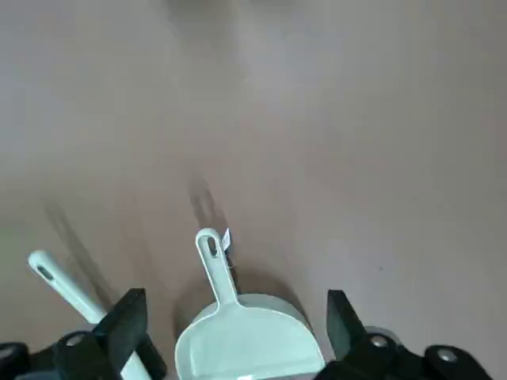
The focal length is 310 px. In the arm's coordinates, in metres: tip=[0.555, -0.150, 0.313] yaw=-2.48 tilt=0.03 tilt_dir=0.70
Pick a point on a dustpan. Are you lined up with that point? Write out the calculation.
Dustpan: at (249, 336)
Where the gripper would land: (259, 201)
Offset right in the image ~ -0.018 m
Offset up in the image ~ -0.225 m
Image right, in the arm's axes = (cos(yaw), sin(yaw)) = (cos(-2.48), sin(-2.48)) = (-0.789, -0.614)
Image up, in the arm's axes = (-sin(yaw), cos(yaw)) = (0.614, -0.789)
Move = offset right * image right + offset up * image up = -0.018 * (-0.789, -0.614) + (-0.225) * (0.614, -0.789) = (-0.124, 0.189) m
Target = tip + move = (0.555, -0.150) + (-0.124, 0.189) = (0.431, 0.039) m
Length of the move = sqrt((-0.124)**2 + 0.189**2) = 0.226 m
Lined up (within 0.02 m)? 0.226 >= 0.02, so no
